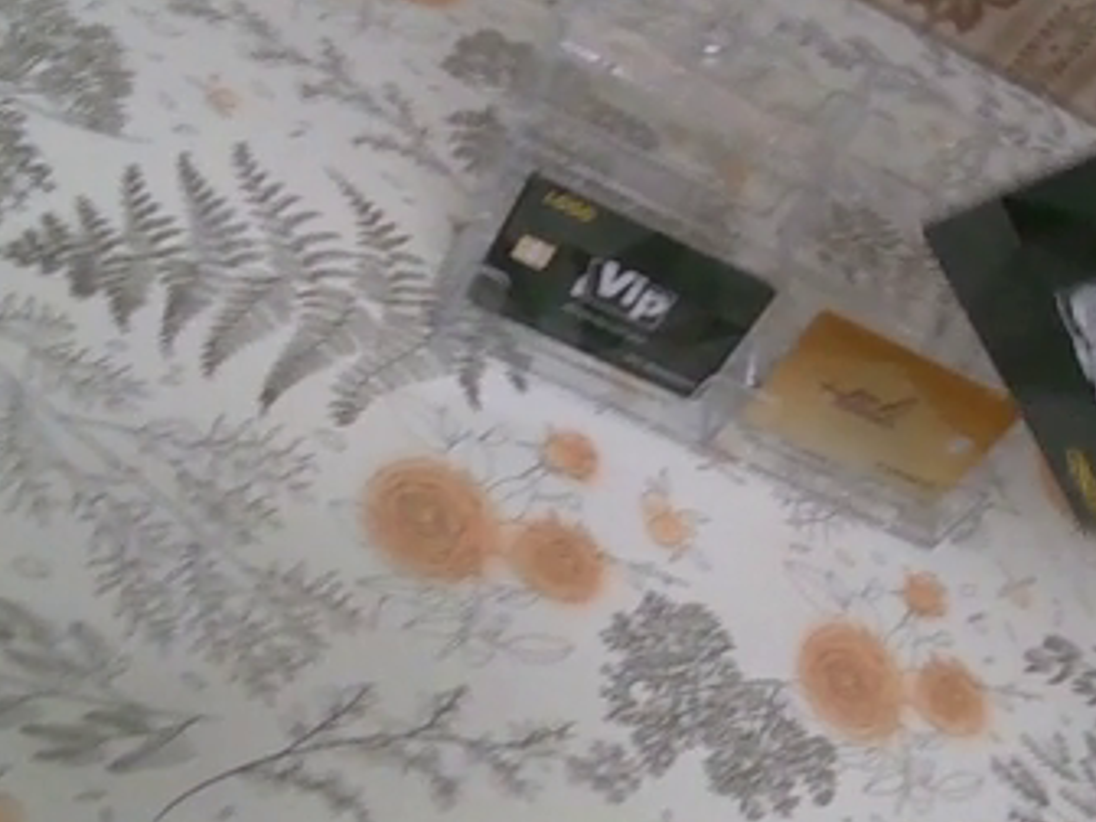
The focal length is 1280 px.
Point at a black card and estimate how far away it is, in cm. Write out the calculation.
Location: (592, 278)
Edges: (500, 233), (735, 346)
Size in pixels = √((735 − 500)² + (346 − 233)²) = 261 px
Physical size ≈ 8.6 cm
Distance = focal length × physical size ÷ size in pixels = 1280 × 8.6 ÷ 261 = 42.2 cm
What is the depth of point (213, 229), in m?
0.381
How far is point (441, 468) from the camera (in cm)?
37.8
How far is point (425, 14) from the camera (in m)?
0.478
